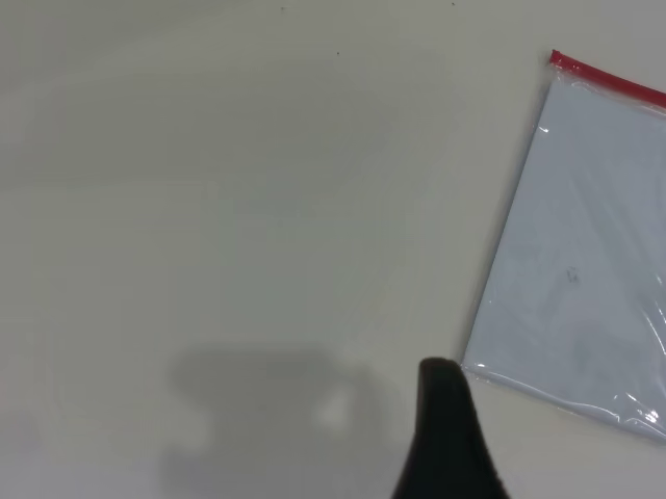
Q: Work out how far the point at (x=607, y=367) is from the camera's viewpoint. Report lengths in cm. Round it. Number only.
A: 41
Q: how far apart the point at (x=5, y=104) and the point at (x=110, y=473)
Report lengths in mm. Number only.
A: 249
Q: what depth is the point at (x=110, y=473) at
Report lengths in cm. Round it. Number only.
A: 38
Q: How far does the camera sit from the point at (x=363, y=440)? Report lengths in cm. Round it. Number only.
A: 39
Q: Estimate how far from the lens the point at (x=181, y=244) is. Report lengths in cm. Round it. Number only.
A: 41
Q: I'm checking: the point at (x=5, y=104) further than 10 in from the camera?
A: yep
